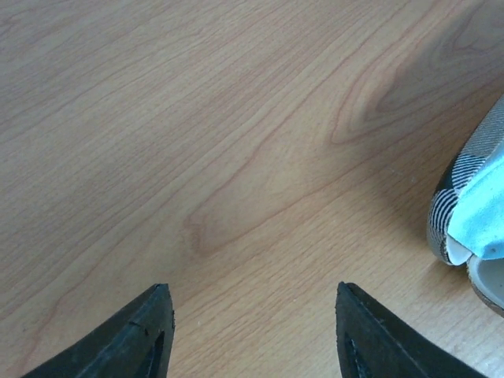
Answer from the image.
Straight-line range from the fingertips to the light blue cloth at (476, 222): twelve centimetres.
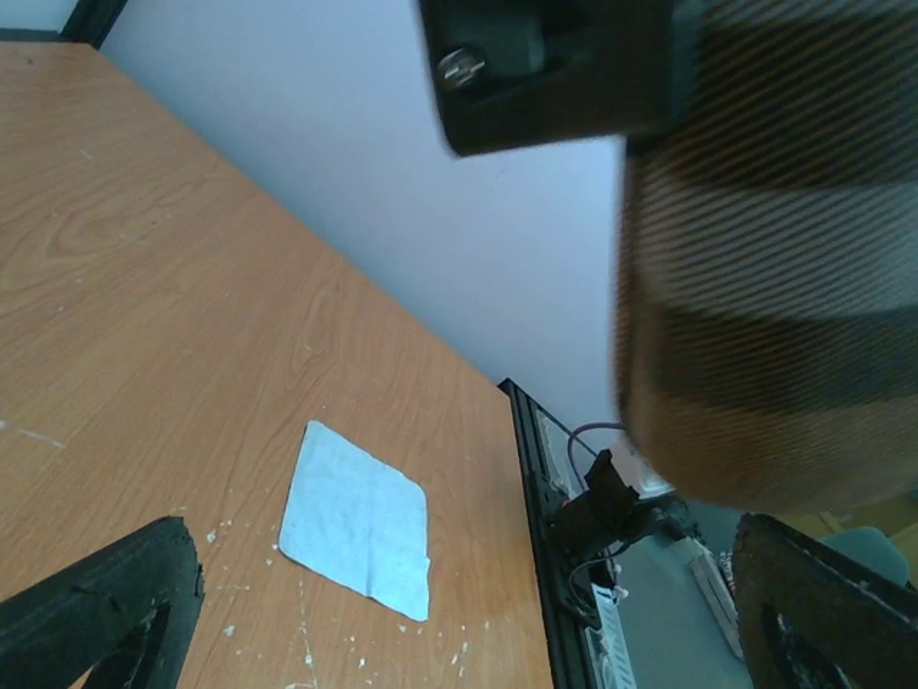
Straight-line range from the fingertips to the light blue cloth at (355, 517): thirty-seven centimetres.
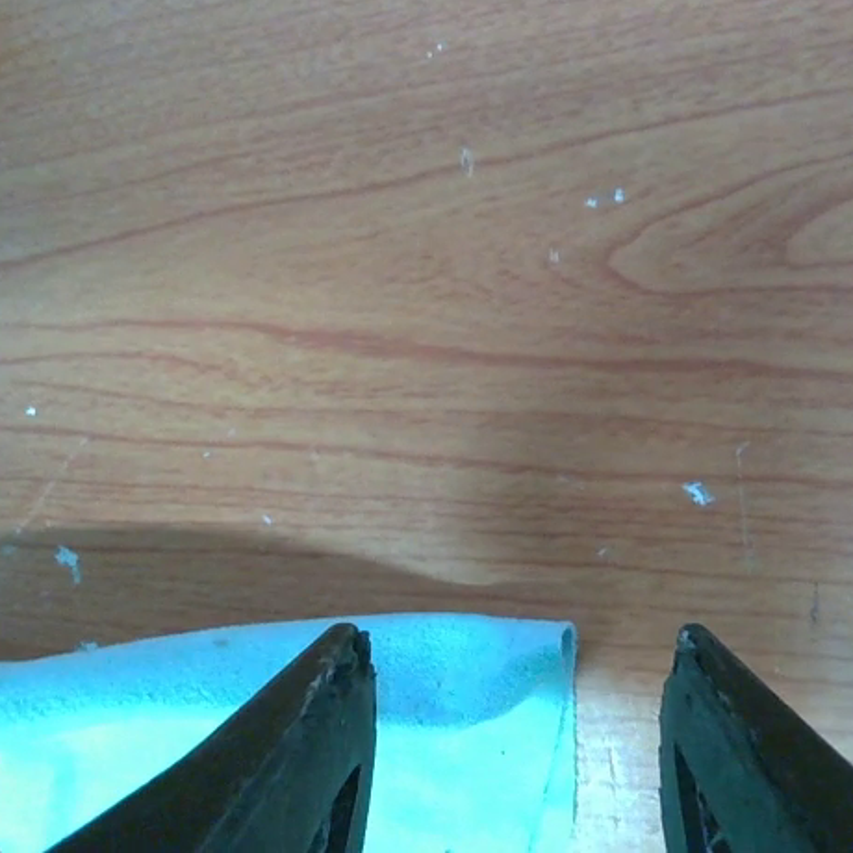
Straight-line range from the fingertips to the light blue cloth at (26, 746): ten centimetres.
